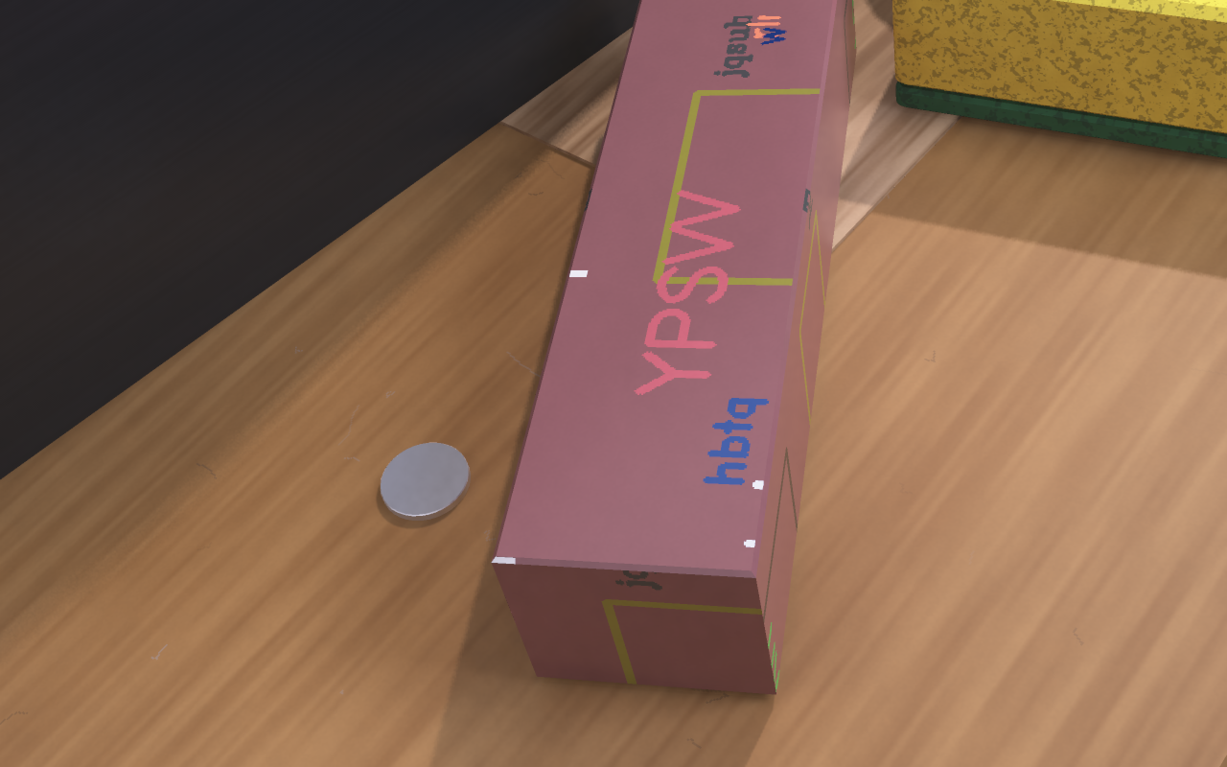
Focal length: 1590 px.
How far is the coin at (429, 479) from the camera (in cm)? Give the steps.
True size ≈ 1.8 cm
Edges: (384, 499), (466, 463)
Size in pixels = √((466 - 384)² + (499 - 463)²) = 90 px
Depth = focal length · true size / size in pixels = 1590 · 1.8 / 90 = 31.8 cm
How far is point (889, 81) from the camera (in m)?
0.379
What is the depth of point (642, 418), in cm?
27.4
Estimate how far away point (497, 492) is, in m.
0.320
